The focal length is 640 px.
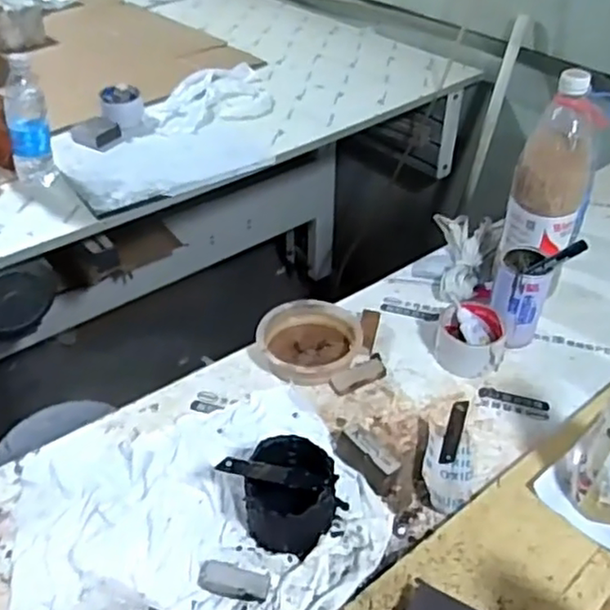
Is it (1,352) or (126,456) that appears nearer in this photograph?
(126,456)

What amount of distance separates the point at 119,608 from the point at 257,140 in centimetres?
87.9

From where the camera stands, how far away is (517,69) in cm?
134.6

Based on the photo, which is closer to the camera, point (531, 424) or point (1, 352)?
point (531, 424)

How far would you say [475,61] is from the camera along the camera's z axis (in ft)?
4.854

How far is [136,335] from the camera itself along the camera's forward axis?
6.411 ft

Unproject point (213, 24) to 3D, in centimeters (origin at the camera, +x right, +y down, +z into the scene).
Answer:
(-25.3, -76.9, 176.4)

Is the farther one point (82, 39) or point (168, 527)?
point (82, 39)

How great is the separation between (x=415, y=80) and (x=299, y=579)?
45.20 inches

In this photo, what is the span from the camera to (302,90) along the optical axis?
1.403 meters

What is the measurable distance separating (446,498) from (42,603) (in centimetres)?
39.7

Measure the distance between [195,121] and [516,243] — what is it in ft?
2.362

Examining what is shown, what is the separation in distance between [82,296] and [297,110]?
27.56 inches

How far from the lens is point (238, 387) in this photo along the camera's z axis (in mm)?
774

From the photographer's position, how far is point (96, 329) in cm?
192.4

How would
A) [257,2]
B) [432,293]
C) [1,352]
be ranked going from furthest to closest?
[257,2] → [1,352] → [432,293]

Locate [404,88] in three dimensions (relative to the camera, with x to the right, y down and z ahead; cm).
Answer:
(21.6, -47.1, 139.8)

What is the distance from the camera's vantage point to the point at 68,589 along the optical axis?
0.582 m

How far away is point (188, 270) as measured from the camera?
175.1 cm

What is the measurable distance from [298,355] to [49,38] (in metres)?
1.265

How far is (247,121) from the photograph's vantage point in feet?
4.230

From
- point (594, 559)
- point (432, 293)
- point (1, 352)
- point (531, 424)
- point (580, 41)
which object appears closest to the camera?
point (594, 559)

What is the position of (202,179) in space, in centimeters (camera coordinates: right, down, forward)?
(-17.5, -21.4, 109.8)
